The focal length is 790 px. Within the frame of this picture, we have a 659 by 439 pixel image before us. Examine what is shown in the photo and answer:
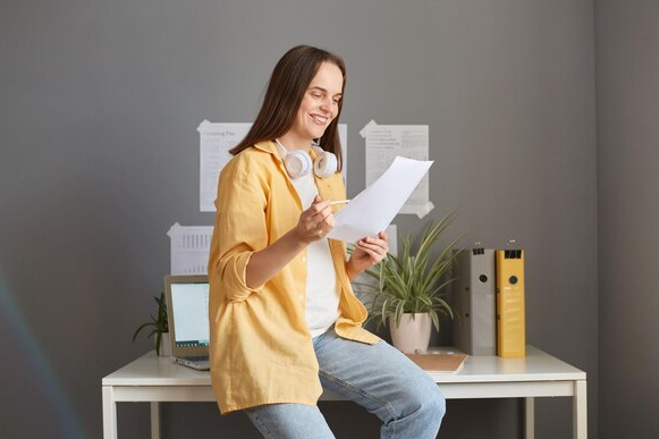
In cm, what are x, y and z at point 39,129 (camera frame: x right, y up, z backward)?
(-98, 30, -263)

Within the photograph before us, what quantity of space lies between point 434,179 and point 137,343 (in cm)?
114

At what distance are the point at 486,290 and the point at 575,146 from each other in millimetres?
663

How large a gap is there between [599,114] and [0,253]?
2.07m

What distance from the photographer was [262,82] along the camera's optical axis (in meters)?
2.65

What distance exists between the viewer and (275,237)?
5.96ft

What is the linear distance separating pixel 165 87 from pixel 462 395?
4.59ft

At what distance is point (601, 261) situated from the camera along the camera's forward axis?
2649mm

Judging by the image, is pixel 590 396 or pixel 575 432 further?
pixel 590 396

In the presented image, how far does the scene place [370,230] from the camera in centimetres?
178

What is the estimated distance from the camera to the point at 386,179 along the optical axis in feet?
5.44

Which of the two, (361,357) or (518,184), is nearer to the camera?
(361,357)

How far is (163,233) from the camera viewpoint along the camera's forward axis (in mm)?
2624

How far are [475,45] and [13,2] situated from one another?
157cm

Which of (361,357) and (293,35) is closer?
(361,357)

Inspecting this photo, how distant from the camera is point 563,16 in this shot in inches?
106

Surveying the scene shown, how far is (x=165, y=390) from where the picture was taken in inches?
80.6

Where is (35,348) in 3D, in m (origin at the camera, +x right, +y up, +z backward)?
(-0.98, -0.43, -2.60)

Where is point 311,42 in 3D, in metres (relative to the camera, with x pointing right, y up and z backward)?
(-0.06, 0.60, -2.66)

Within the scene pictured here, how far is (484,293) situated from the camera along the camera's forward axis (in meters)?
2.38

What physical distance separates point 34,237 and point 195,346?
29.1 inches
